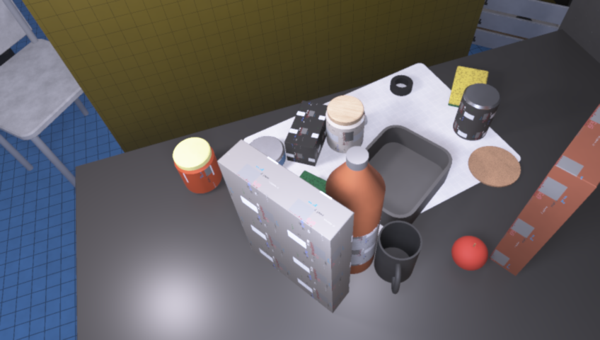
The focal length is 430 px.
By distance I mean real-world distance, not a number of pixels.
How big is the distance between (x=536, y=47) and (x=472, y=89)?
0.365 m

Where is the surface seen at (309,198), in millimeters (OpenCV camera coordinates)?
(12, 37, 557)

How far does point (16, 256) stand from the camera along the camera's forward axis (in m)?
1.786

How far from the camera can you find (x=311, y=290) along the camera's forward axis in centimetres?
75.2

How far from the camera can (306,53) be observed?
1.390 metres

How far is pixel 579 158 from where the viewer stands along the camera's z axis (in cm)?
55.9

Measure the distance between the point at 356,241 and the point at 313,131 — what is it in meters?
0.309

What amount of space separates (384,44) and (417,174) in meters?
0.703

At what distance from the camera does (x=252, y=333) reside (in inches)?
29.65

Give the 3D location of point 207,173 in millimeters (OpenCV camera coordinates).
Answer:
(-188, 6, 878)

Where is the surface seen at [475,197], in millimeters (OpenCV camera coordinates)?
(357, 55, 875)

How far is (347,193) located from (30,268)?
1674 millimetres

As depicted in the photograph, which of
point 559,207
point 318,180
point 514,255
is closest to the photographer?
point 559,207

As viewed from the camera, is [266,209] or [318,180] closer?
[266,209]

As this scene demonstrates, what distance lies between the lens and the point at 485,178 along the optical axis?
89.4 cm

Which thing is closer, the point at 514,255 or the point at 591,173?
the point at 591,173

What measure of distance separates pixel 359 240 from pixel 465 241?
0.214 meters

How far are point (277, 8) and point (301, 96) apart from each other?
0.374 metres

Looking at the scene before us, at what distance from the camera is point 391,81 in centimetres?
105.2

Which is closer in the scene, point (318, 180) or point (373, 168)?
point (373, 168)

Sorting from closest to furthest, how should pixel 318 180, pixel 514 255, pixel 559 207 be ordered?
pixel 559 207 < pixel 514 255 < pixel 318 180

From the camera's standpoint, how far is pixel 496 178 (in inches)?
35.09

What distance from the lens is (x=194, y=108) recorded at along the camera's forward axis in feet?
4.678
